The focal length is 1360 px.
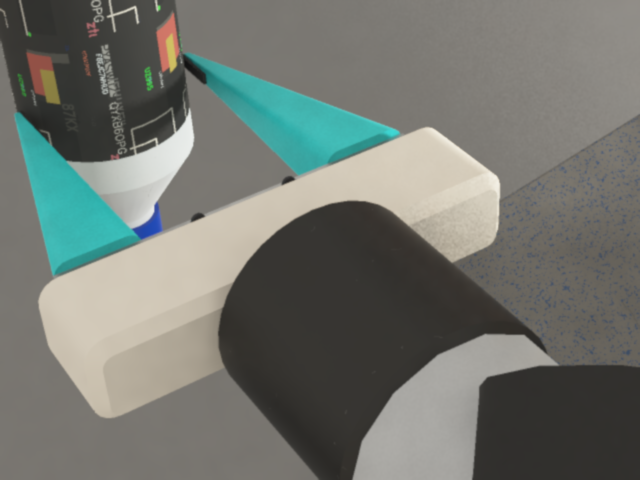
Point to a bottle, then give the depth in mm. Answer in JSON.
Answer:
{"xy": [104, 93], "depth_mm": 496}

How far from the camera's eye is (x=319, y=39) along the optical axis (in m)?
1.934

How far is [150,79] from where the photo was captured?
19.81 inches

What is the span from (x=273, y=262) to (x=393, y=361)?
0.182 ft

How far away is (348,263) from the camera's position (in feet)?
1.240

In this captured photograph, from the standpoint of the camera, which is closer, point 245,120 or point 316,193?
point 316,193

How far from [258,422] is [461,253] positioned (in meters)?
1.317

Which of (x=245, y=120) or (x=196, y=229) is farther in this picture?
(x=245, y=120)

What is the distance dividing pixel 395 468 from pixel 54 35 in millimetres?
221

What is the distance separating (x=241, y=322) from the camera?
1.283 ft

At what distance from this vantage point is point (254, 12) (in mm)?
1965

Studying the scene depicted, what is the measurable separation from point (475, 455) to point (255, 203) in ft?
0.458

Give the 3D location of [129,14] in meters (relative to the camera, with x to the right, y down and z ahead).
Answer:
(-0.068, -0.080, 0.483)

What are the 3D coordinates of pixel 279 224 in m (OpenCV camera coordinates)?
(-0.013, -0.005, 0.426)

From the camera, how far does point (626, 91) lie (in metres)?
1.836

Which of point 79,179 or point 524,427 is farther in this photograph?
point 79,179

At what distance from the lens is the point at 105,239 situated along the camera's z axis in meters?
0.431

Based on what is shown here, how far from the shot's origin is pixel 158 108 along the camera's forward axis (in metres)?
0.512
